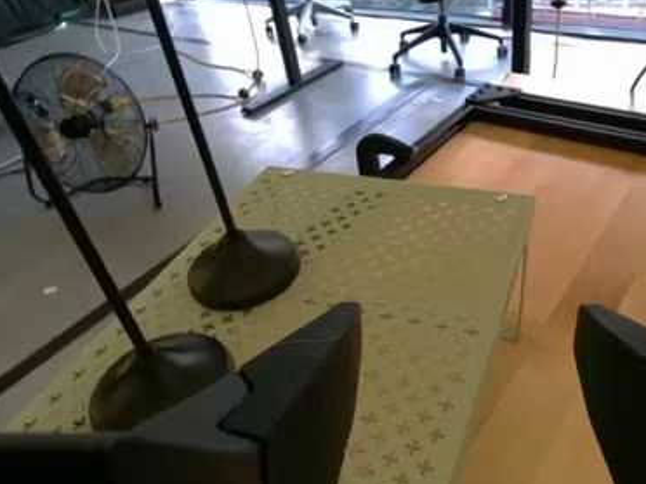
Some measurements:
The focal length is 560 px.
The point at (x=627, y=101) sits 721 mm from the camera.
The point at (x=613, y=202) sits 577 mm from the camera.
The point at (x=619, y=446) sits 82 mm from the camera.
The point at (x=454, y=439) sits 248 mm from the camera.
